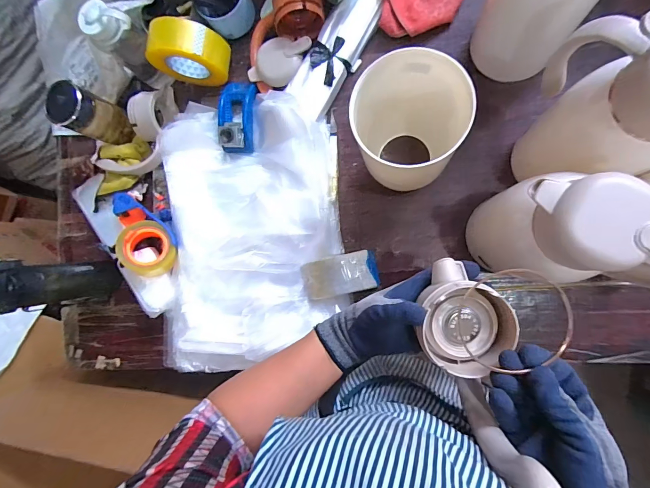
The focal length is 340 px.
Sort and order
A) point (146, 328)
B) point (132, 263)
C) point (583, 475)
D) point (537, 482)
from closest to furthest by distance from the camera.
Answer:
point (537, 482) < point (583, 475) < point (132, 263) < point (146, 328)

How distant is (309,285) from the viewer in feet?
1.930

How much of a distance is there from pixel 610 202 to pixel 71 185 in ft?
2.677

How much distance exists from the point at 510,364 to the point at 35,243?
1.077m

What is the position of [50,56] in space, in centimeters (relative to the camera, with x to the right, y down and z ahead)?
(-52.0, -35.5, 65.2)

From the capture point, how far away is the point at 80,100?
540mm

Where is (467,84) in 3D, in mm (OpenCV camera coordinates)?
(155, -173, 374)

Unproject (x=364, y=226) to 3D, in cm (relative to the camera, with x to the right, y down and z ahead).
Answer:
(7.0, -3.1, 61.2)

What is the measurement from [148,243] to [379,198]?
42.7 centimetres

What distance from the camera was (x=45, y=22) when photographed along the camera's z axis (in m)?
0.718

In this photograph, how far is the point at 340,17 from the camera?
58.4 centimetres

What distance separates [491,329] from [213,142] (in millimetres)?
539

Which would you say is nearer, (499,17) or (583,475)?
(583,475)

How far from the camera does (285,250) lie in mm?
596

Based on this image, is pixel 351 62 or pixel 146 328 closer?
pixel 351 62

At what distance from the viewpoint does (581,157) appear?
0.409m

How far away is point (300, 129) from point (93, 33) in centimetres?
34.8

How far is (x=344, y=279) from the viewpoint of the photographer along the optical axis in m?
0.565

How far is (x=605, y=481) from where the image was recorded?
0.253 metres

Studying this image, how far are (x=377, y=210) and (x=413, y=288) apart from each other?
0.863 ft

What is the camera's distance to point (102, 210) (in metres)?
0.631

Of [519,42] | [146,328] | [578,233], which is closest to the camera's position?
[578,233]

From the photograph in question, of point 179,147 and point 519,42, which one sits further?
point 179,147
